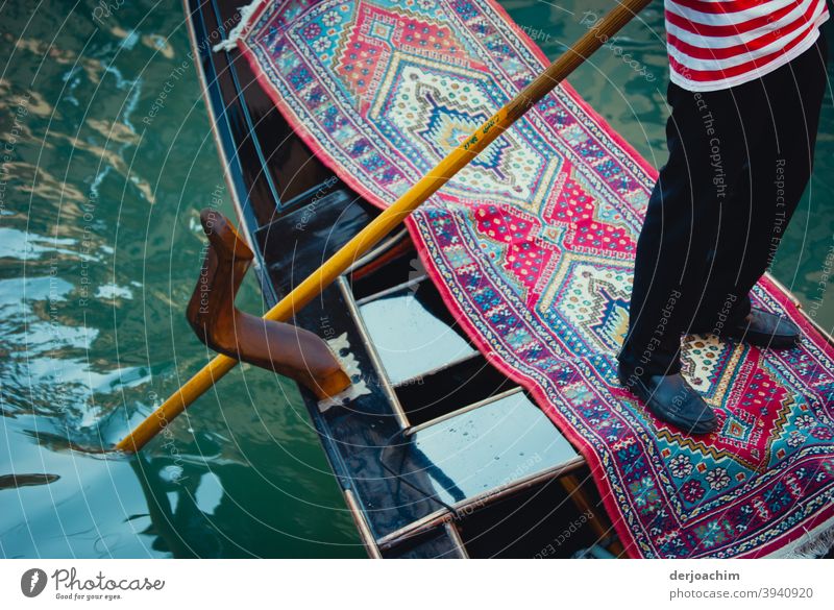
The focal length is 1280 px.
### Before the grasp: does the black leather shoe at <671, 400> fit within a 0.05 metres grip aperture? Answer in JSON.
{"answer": false}

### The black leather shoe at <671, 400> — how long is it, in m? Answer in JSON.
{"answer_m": 0.27}

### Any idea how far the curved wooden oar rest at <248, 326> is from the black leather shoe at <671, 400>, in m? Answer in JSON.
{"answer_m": 1.03}

